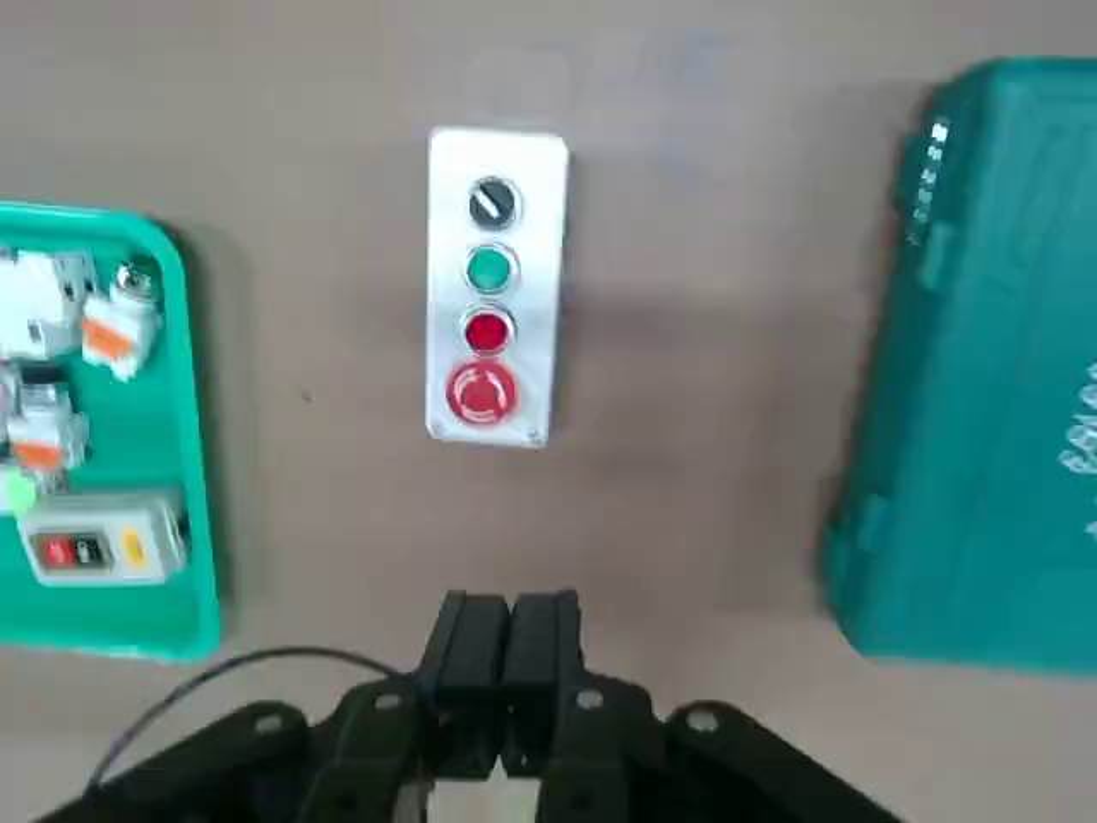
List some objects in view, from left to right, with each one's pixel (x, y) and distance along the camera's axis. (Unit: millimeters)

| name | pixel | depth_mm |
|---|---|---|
| white electrical switch | [134, 537] | 454 |
| green plastic tray | [144, 431] | 480 |
| white electrical switch | [497, 203] | 335 |
| teal plastic case | [964, 528] | 383 |

